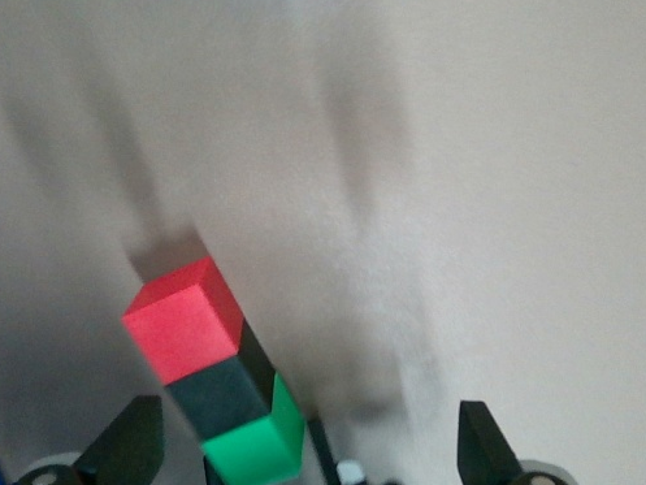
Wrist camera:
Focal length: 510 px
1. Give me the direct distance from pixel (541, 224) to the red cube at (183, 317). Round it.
6 inches.
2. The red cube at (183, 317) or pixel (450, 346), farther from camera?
Pixel (450, 346).
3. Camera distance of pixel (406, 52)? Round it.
8 inches.
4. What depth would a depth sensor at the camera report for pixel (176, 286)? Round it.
7 inches.
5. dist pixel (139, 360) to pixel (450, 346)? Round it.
6 inches.
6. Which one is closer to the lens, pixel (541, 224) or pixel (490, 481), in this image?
Pixel (490, 481).
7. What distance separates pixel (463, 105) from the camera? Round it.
8 inches.
